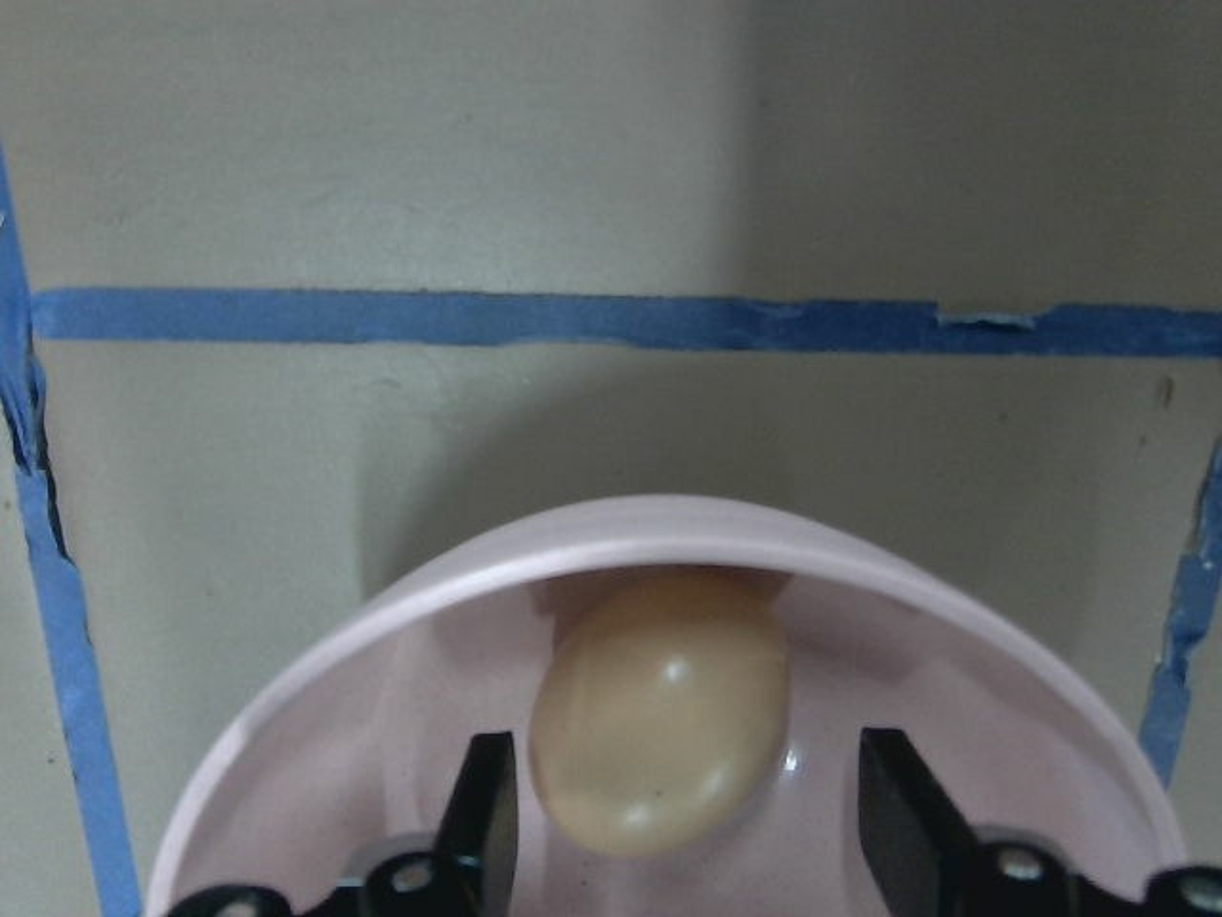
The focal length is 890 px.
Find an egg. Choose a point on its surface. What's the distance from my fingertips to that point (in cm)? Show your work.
Where the fingertips would meet: at (684, 779), depth ≈ 16.0 cm
Egg: at (659, 717), depth ≈ 15.1 cm
Ahead = object depth - fingertip depth = 15.1 - 16.0 = -0.9 cm
Right of the fingertips ≈ -0.5 cm
Down from the fingertips ≈ -1.4 cm
Straight-line distance = sqrt(ahead^2 + right^2 + down^2) = sqrt((-0.9)^2 + (-0.5)^2 + (-1.4)^2) = 1.7 cm
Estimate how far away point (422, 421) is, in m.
0.17
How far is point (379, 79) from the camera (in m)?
0.15
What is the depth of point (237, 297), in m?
0.17
